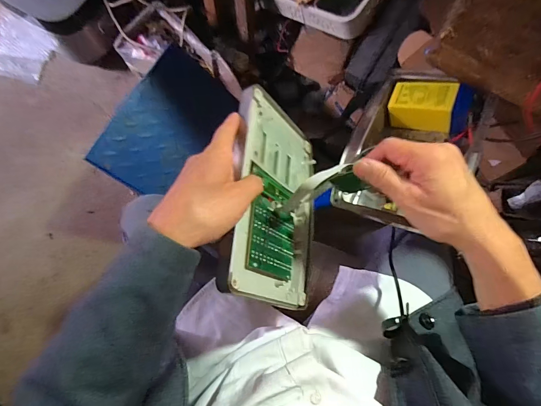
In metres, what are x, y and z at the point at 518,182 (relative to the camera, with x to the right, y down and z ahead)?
(0.657, -0.054, 0.842)

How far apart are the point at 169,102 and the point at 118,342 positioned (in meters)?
0.65

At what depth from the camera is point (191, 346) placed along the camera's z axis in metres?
0.41

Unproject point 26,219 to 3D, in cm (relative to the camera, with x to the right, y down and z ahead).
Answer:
(-77.6, 5.3, 100.9)

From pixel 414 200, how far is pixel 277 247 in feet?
0.53

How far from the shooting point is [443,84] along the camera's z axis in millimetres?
427

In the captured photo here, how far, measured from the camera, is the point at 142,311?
0.808 ft

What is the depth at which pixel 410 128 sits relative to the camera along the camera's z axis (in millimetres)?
463

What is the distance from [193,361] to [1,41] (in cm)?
133.7

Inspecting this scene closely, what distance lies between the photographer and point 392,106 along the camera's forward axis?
448 millimetres

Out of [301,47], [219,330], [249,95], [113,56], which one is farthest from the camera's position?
[113,56]

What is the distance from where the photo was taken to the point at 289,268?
0.39m

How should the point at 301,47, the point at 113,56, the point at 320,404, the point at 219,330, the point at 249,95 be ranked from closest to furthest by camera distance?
the point at 320,404
the point at 249,95
the point at 219,330
the point at 301,47
the point at 113,56

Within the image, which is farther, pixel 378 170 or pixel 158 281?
pixel 378 170

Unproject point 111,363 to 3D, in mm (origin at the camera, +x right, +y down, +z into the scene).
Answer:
(-120, 121, 239)

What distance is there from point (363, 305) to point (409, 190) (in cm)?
20.9

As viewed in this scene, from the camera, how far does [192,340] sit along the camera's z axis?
0.41 m

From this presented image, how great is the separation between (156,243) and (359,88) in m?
0.70

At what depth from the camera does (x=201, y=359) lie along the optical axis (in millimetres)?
403

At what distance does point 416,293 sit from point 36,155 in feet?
3.74

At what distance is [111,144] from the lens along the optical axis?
2.272 ft

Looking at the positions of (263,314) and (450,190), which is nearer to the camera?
(450,190)
